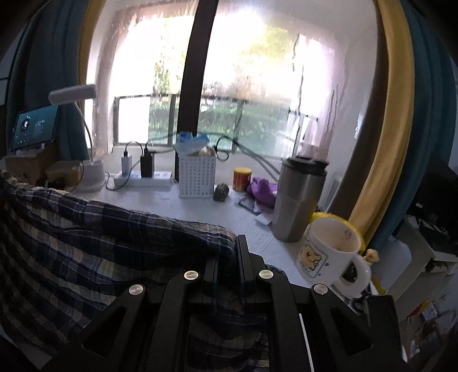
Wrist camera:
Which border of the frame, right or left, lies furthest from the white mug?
left
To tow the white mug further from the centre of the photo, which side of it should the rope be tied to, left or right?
right
